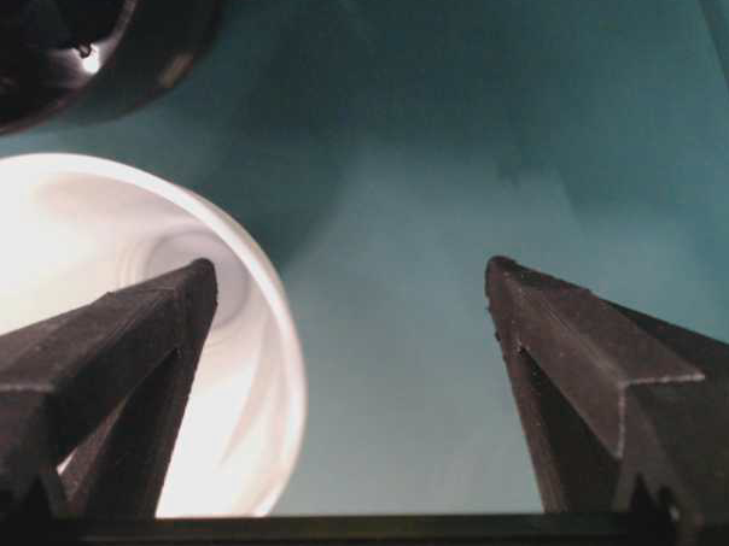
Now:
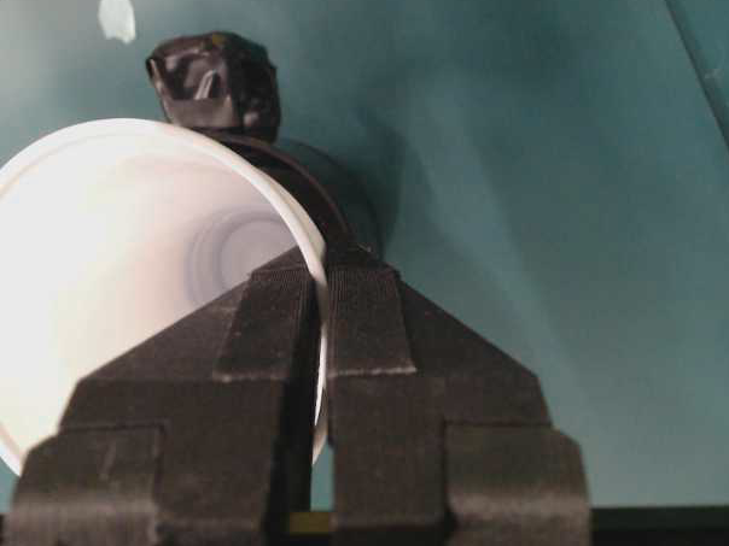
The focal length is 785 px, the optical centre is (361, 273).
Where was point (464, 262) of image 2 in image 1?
[332, 8]
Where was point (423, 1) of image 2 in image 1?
out of view
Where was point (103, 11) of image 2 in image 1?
out of view
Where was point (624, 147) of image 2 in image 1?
out of view
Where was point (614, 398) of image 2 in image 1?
[515, 195]
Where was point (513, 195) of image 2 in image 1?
out of view
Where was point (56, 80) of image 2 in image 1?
out of view
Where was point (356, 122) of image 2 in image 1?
out of view
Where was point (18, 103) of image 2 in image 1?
out of view
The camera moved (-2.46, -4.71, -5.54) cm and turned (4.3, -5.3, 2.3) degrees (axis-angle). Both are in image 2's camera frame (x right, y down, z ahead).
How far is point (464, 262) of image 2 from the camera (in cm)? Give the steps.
Same point in image 1: (332, 8)
Lens distortion: small
Corrected for the turn = (332, 8) rotated by (-4.3, 5.3, -2.3) degrees = (395, 72)
Disparity in y = 72 − 262 = -190 px
Pixels from centre = 72 − 273 = -201 px
Depth = (focal length × move down − pixels from centre × move ahead) / disparity = (785 × (-4.71) − (-201) × (-5.54)) / (-190) = (-3697.35 − 1113.54) / (-190) = -4810.89 / (-190) = 25.3 cm
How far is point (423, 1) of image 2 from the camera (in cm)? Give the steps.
Same point in image 1: out of view, so can't triangulate
Depth by eye ≈ 24.2 cm
